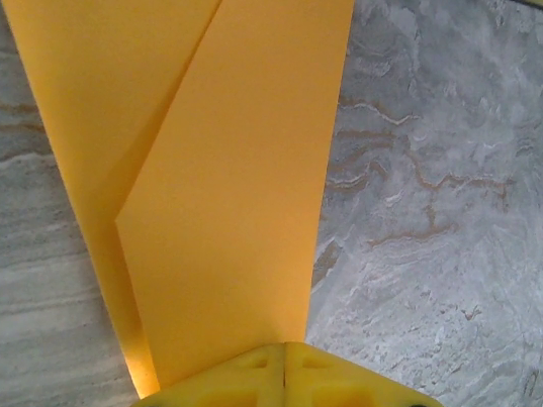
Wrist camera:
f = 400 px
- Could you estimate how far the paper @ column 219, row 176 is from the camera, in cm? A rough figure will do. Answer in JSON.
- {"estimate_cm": 8}
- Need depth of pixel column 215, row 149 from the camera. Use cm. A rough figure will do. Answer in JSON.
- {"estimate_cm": 7}
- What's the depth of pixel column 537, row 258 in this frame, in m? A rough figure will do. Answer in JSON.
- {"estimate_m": 0.19}
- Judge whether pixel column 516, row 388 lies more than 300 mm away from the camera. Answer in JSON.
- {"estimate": false}
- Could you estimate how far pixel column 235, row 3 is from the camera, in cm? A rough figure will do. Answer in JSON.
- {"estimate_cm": 7}
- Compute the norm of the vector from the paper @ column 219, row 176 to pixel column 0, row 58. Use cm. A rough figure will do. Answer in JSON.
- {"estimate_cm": 4}
